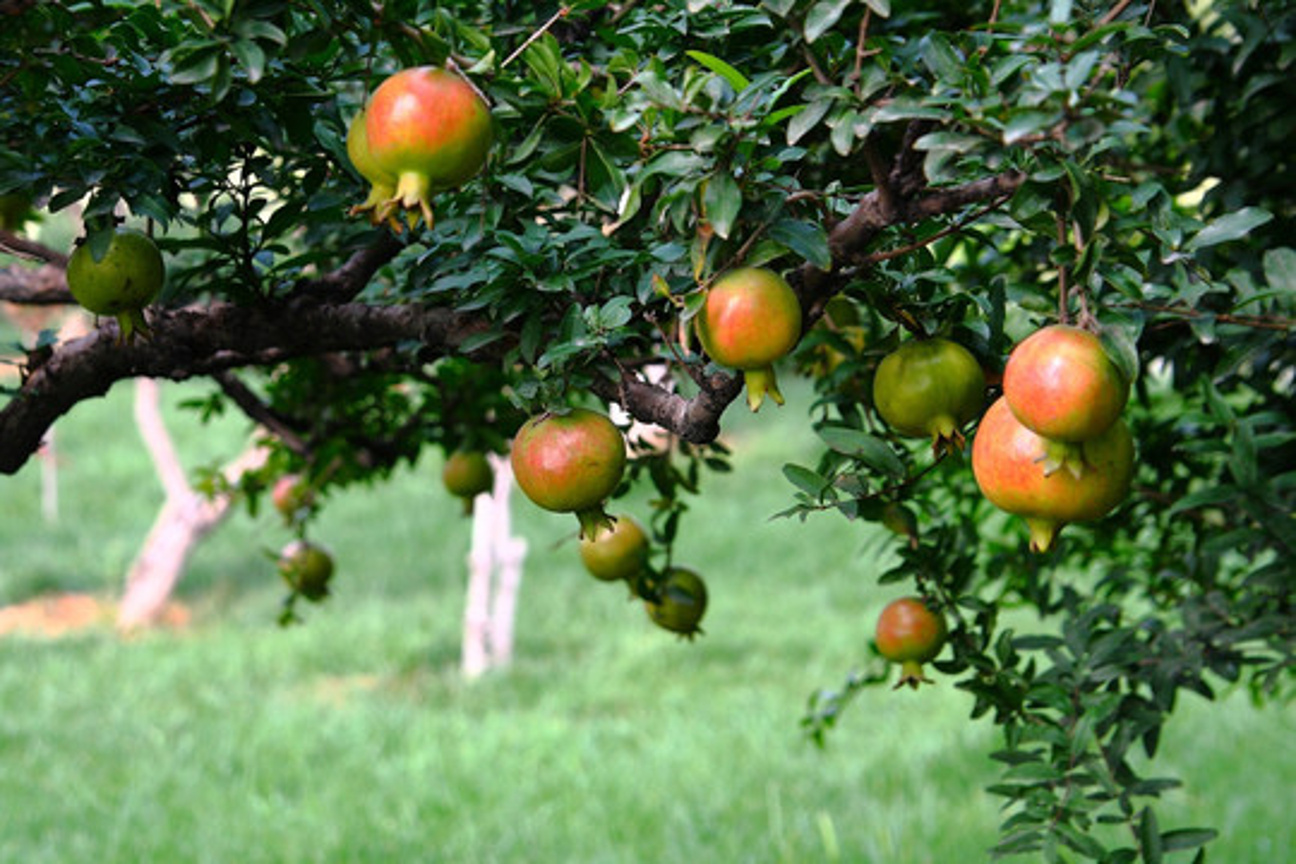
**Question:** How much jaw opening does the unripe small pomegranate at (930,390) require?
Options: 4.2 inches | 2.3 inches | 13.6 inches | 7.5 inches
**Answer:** 2.3 inches

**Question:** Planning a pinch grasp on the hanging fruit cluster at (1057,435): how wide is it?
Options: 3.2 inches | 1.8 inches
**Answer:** 3.2 inches

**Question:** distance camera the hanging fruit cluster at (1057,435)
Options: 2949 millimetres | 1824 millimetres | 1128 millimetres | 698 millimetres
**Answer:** 1128 millimetres

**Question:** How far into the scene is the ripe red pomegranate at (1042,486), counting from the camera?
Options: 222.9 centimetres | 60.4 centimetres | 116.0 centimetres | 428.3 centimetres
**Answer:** 116.0 centimetres

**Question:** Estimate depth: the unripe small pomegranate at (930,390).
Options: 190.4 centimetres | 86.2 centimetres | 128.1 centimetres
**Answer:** 128.1 centimetres

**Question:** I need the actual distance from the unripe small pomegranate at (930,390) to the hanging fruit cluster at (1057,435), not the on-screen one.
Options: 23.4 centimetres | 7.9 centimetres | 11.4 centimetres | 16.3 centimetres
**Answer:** 16.3 centimetres

